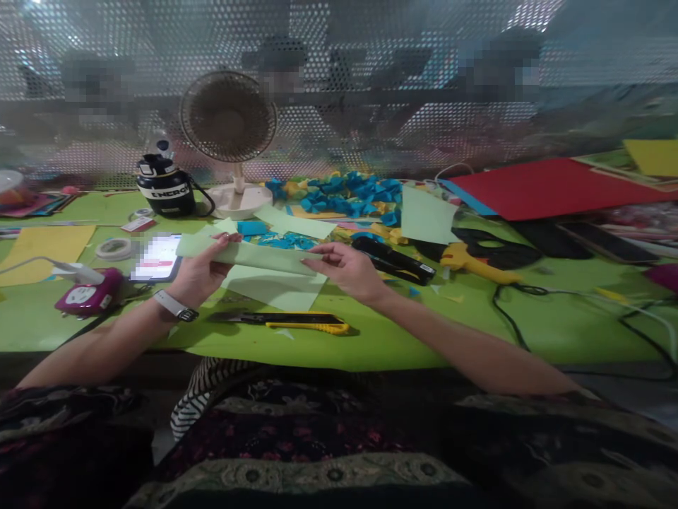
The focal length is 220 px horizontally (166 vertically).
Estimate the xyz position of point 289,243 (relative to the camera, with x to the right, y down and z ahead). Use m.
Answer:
(-0.102, -0.032, 0.461)

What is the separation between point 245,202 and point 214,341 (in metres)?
0.424

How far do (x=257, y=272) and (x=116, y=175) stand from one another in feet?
2.265

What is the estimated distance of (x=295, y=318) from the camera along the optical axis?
310 millimetres

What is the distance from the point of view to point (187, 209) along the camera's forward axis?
1.483 feet

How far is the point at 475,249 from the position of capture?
22.18 inches

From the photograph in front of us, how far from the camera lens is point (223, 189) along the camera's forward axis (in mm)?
548

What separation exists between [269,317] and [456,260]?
359 mm

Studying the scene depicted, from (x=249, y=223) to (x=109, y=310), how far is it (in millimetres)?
342

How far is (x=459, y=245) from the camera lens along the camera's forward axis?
1.714ft

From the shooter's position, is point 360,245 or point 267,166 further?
point 267,166

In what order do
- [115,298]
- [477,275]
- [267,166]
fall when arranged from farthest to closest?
[267,166]
[477,275]
[115,298]

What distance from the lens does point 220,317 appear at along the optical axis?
0.292m

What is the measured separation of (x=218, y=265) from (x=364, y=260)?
20.2 cm

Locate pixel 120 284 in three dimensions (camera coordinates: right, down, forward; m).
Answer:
(-0.363, 0.068, 0.278)

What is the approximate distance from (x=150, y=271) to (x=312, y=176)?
570 mm

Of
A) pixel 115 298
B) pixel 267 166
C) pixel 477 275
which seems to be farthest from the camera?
pixel 267 166

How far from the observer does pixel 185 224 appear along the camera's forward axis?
1.474ft

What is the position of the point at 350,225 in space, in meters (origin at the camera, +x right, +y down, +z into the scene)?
(0.022, -0.092, 0.567)

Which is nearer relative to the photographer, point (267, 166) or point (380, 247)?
point (380, 247)

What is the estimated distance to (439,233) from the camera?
1.776 feet

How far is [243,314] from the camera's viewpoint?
297mm
